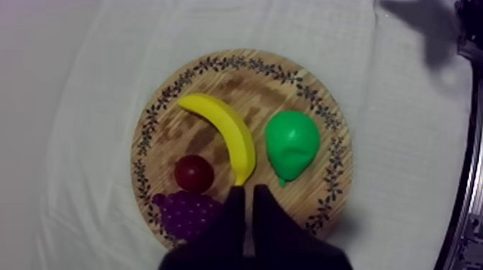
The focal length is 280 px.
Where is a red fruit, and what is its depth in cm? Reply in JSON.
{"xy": [195, 173], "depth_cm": 35.7}
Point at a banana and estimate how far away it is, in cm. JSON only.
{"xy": [226, 129], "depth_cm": 35.8}
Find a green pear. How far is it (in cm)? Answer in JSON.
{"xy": [291, 143], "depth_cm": 31.6}
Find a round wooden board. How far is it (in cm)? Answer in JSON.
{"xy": [237, 78], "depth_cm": 39.9}
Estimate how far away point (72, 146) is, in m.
0.475
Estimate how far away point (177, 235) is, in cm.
35.0
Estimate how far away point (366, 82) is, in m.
0.356
